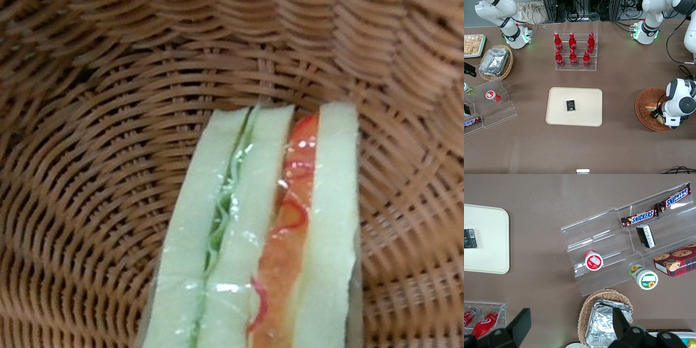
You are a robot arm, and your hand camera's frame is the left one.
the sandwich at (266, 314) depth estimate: 4.6 in
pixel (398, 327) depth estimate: 6.9 in
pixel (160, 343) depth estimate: 4.7 in
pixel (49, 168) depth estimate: 8.1 in
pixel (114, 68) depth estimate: 7.6 in
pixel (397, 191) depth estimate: 6.7 in
